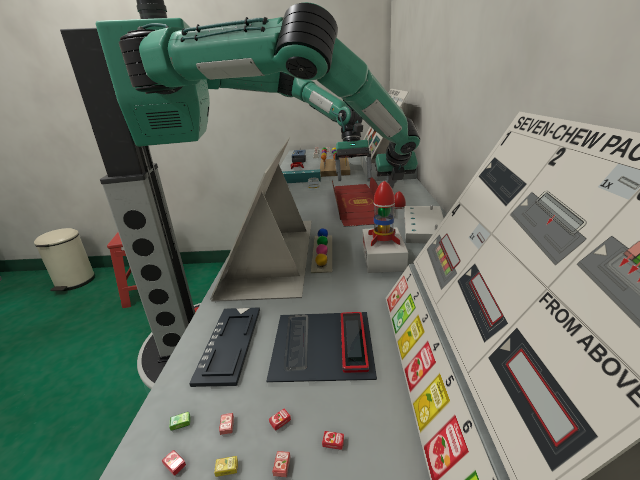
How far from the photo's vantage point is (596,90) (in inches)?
17.81

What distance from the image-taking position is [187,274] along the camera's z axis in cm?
246.8

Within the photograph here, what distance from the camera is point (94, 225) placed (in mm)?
2512

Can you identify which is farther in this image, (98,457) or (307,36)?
(98,457)

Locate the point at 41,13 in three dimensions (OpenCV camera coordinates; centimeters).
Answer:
(-158.1, -128.6, 195.4)

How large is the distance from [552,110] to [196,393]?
0.699 m

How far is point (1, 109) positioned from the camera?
7.167ft

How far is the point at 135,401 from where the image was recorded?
148.5 cm

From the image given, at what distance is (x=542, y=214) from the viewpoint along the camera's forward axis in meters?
0.397

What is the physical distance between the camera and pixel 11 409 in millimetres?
1490

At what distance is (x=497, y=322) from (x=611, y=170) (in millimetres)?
190

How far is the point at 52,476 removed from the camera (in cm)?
121.4

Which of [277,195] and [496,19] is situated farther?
[277,195]

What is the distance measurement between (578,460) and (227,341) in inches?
19.16

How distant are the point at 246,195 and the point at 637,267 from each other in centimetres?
226.1

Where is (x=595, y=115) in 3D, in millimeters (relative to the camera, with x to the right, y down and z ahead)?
(365, -165, 456)

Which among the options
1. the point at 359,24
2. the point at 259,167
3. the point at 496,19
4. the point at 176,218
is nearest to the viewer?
the point at 496,19

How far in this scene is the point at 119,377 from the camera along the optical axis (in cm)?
161.7

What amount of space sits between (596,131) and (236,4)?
2.084m

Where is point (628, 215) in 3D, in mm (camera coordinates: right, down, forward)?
(271, -22, 302)

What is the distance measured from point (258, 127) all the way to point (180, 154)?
1.831 ft

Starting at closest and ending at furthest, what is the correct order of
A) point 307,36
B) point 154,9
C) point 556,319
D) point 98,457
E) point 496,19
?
point 556,319
point 307,36
point 496,19
point 154,9
point 98,457
